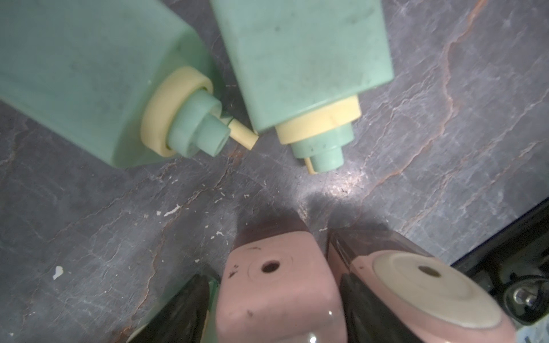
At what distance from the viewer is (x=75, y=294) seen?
14.9 cm

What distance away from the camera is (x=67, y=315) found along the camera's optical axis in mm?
151

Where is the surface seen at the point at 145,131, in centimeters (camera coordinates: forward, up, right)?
(6.4, 1.3, -4.2)

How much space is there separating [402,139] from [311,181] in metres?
0.076

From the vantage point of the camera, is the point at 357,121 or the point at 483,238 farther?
the point at 483,238

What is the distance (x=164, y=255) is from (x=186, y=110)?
12.6 cm

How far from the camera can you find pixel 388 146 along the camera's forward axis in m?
0.146

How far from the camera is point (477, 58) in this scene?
14.1cm

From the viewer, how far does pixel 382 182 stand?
0.493 feet

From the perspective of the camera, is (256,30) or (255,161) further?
(255,161)

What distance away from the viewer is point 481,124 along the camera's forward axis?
14.8 centimetres

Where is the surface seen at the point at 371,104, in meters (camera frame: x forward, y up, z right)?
(0.141, 0.047, 0.073)

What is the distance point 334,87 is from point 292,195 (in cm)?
9.6

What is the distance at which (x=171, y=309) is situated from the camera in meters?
0.070

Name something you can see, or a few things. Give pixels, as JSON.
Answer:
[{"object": "pink sharpener", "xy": [276, 297]}]

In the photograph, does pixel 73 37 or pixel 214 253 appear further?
pixel 214 253

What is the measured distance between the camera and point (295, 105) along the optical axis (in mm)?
62

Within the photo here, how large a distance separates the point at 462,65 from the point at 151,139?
20.7 cm
